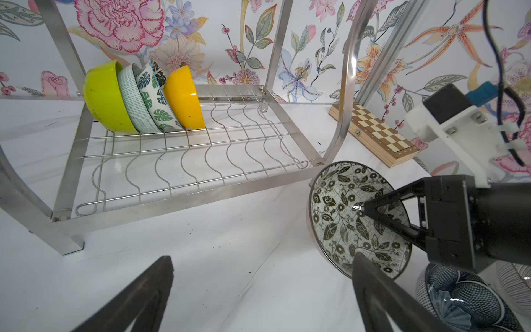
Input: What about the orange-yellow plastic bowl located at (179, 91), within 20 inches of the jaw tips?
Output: yes
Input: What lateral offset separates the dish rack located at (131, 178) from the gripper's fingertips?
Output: It comes to 8.5 inches left.
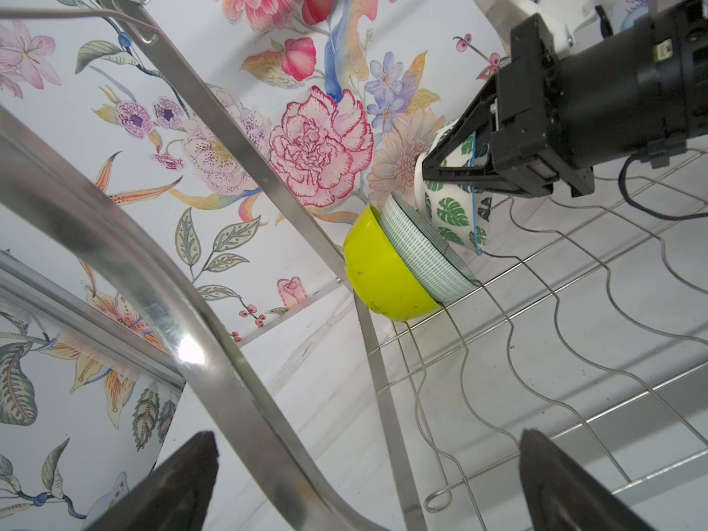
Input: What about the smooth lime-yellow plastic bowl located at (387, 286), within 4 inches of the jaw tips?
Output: no
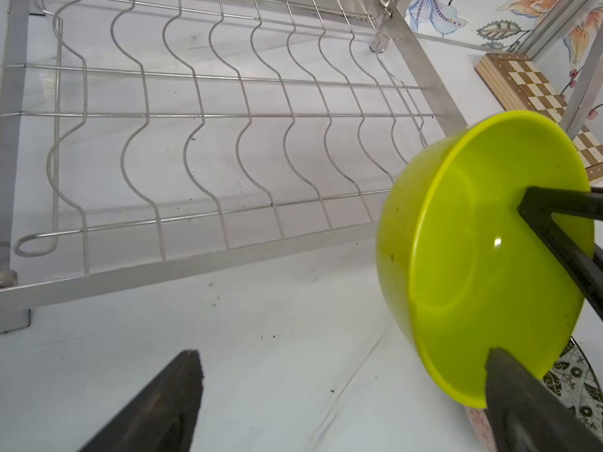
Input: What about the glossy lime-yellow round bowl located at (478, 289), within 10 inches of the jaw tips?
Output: yes
